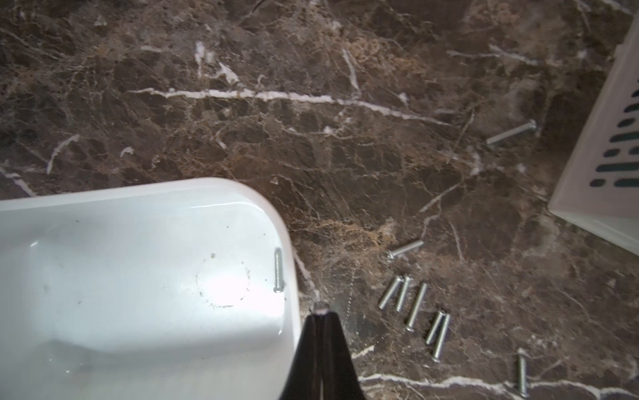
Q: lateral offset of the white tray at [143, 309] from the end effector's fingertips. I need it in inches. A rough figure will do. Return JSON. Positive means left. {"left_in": 6}
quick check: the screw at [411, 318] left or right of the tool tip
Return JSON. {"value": "right"}
